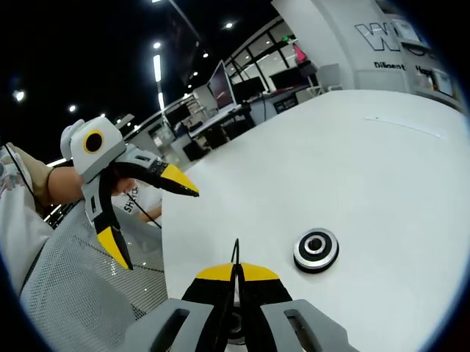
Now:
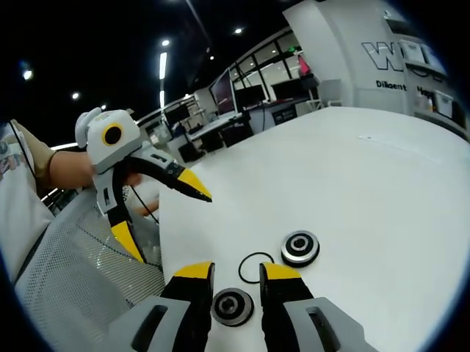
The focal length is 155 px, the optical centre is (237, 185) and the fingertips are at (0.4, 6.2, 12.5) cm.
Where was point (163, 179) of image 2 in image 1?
[149, 179]
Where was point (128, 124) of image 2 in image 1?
[108, 129]
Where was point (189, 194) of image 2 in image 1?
[175, 191]
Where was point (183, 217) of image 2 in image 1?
[185, 219]
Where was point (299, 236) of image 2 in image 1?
[314, 235]
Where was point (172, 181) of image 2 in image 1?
[157, 179]
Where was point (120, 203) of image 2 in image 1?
[106, 209]
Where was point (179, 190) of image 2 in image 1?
[165, 188]
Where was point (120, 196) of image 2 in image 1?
[108, 202]
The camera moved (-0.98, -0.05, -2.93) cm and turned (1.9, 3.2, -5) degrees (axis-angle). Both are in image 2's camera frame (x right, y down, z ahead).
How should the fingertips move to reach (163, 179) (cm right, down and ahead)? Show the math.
Same point in image 1: (149, 179)
Lens distortion: too large to triangulate
Depth by eye ~ 17.8 cm
Right of the camera ~ -9.2 cm
Down from the camera ~ -0.8 cm
Offset = (right, down, depth) - fingertips = (-9.2, -0.8, 17.8) - (0.4, 6.2, 12.5) = (-9.6, -7.0, 5.3) cm
Would the fingertips close on that exact spot? no
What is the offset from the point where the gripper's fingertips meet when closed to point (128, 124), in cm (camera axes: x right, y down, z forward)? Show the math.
Same point in image 1: (108, 129)
Lens distortion: too large to triangulate
Depth by eye ~ 14.4 cm
Right of the camera ~ -13.3 cm
Down from the camera ~ -7.5 cm
Offset = (right, down, depth) - fingertips = (-13.3, -7.5, 14.4) - (0.4, 6.2, 12.5) = (-13.7, -13.7, 1.9) cm
Would the fingertips close on that exact spot? no
